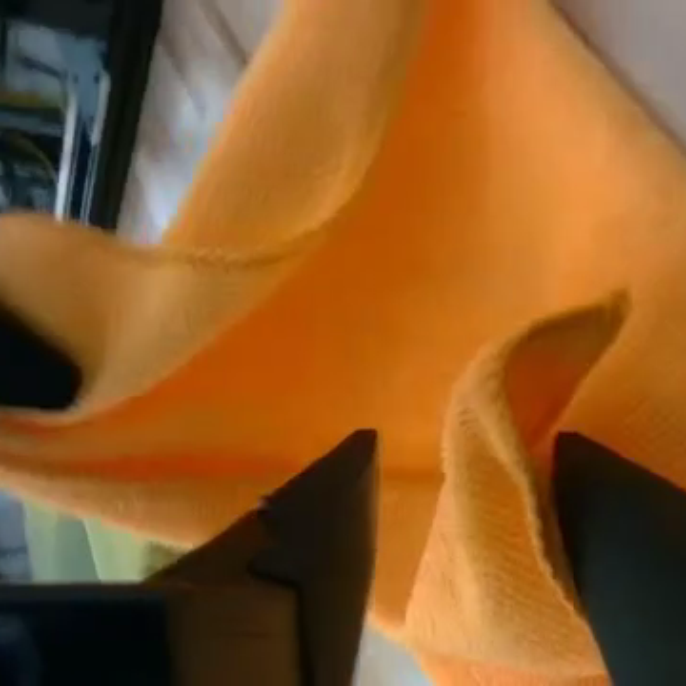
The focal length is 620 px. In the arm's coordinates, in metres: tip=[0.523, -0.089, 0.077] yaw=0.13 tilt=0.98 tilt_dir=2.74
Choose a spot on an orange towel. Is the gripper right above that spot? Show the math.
Orange towel: at (505, 475)
Spot straight below the gripper: (468, 457)
Offset right in the image ≈ 0.007 m
Offset up in the image ≈ -0.003 m
Image right, in the arm's axes = (cos(yaw), sin(yaw)) = (cos(0.13), sin(0.13)) = (0.992, 0.130)
Image up, in the arm's axes = (-sin(yaw), cos(yaw)) = (-0.130, 0.992)
Move = offset right × image right + offset up × image up = 0.007 × (0.992, 0.130) + (-0.003) × (-0.130, 0.992) = (0.007, -0.002) m
New position = tip + move = (0.523, -0.089) + (0.007, -0.002) = (0.530, -0.091) m
Distance to move = √(0.007² + (-0.002)²) = 0.007 m
Lined up (within 0.02 m)? 0.007 < 0.02, so yes
